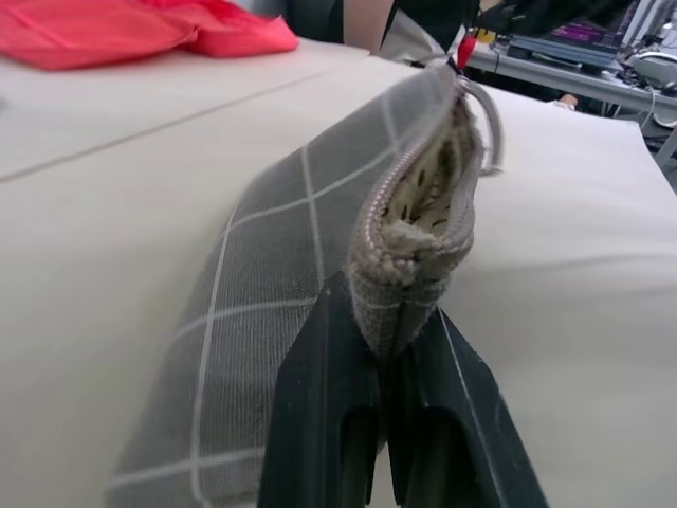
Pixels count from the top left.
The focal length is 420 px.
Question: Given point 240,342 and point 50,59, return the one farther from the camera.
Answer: Point 50,59

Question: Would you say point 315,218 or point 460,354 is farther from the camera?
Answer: Point 315,218

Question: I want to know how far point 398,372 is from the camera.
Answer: 6.6 centimeters

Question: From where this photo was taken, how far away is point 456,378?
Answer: 6.1 centimeters

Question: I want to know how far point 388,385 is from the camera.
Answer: 6.7 centimeters

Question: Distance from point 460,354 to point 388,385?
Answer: 1.3 centimeters

